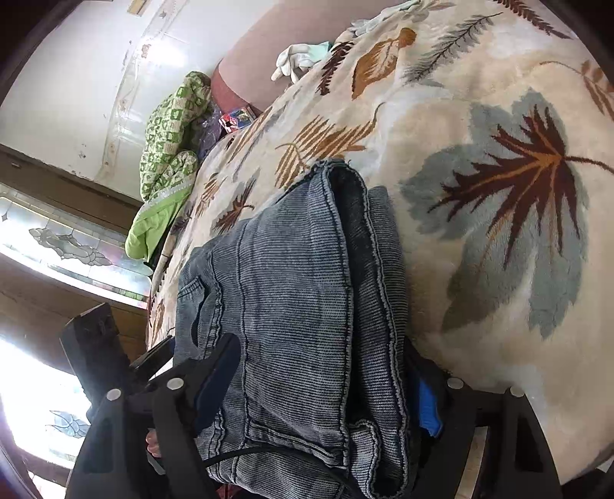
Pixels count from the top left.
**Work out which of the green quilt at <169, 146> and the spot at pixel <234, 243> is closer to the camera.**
The spot at pixel <234, 243>.

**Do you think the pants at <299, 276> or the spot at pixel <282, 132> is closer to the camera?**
The pants at <299, 276>.

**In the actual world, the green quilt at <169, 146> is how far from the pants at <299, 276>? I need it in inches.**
Approx. 29.6 in.

